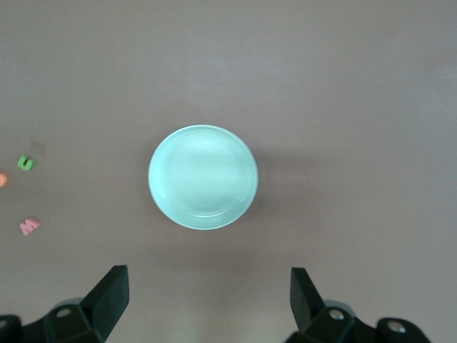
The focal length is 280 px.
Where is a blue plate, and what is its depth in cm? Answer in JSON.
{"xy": [203, 174], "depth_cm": 52.5}
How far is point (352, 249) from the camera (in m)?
0.563
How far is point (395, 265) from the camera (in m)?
0.570
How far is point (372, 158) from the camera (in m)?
0.522
